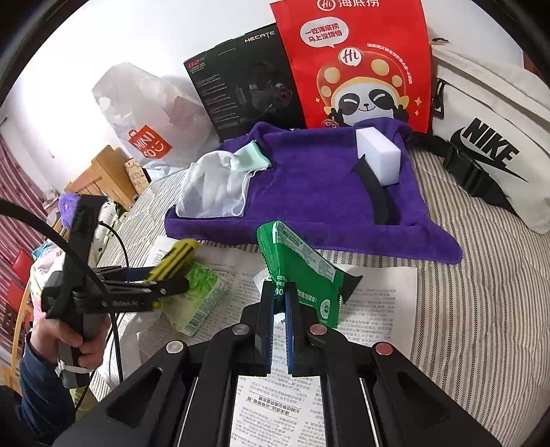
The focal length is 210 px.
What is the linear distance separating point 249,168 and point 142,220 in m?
0.277

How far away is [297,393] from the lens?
142mm

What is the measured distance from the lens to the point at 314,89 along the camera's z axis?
291mm

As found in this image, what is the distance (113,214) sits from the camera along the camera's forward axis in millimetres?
962

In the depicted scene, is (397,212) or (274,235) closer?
(274,235)

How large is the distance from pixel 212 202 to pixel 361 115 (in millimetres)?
282

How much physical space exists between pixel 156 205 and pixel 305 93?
37.7 cm

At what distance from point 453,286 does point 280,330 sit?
0.588ft

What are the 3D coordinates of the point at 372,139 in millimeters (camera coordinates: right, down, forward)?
(120, -122, 235)

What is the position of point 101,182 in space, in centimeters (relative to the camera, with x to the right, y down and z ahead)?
(-95.5, -27.5, 80.8)

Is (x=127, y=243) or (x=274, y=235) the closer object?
(x=274, y=235)

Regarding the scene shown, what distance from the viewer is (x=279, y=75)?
29.3 centimetres

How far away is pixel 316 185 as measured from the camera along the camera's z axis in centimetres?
28.6

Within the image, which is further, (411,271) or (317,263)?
(411,271)

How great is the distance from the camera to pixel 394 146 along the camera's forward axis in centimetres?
21.3

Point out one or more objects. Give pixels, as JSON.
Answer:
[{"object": "bed", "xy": [480, 309]}]

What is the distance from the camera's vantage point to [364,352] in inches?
2.72

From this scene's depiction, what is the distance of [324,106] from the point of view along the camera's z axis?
0.309 meters
